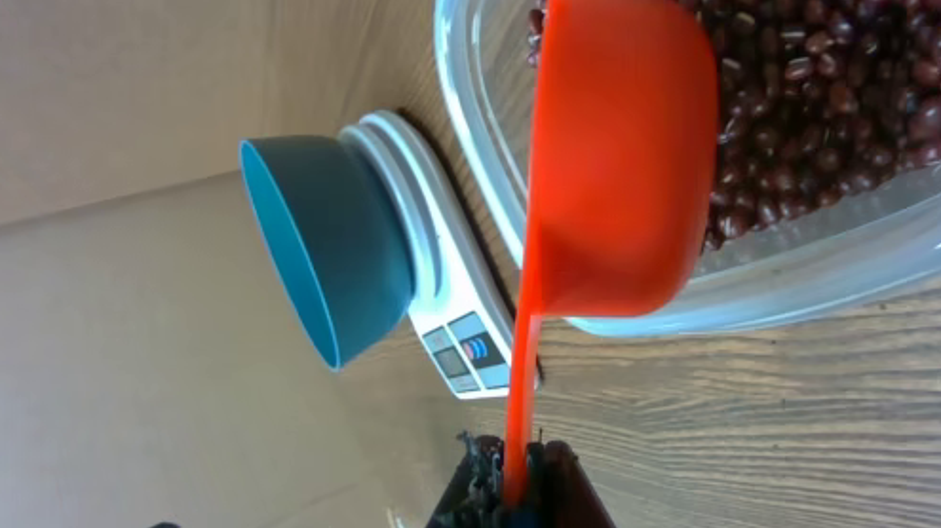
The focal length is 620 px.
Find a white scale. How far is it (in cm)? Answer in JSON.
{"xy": [459, 314], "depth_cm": 41.9}
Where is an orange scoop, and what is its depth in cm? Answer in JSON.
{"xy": [594, 173], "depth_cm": 10.0}
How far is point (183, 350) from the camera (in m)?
1.03
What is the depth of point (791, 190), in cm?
15.3
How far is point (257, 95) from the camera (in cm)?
86.4
